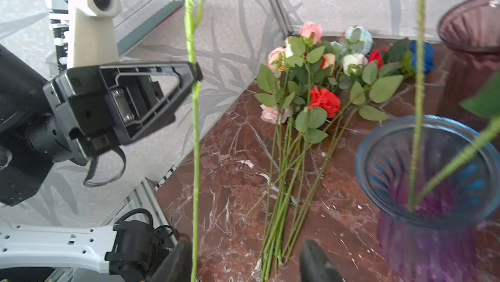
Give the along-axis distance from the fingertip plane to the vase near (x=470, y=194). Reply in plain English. Projected onto the approach axis, the distance from the fingertips to the vase near (x=470, y=194) comes to 78mm.
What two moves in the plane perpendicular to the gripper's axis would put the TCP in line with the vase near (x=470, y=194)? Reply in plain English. To center the vase near (x=470, y=194) on the tool axis, the gripper moves 185mm to the right and 50mm down.
